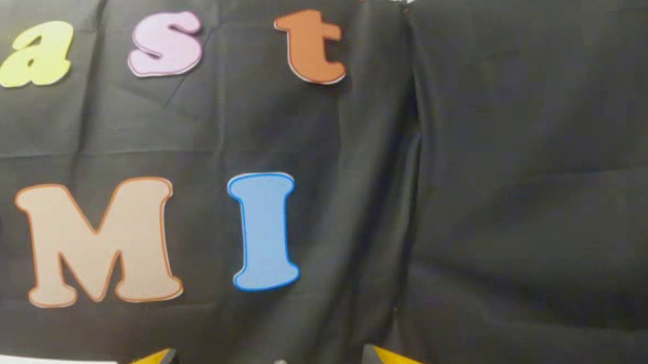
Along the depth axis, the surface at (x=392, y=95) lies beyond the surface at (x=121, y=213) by 36.5 cm.
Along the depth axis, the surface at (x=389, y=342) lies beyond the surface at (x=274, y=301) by 15.6 cm.
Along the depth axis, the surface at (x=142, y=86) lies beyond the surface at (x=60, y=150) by 11.9 cm.
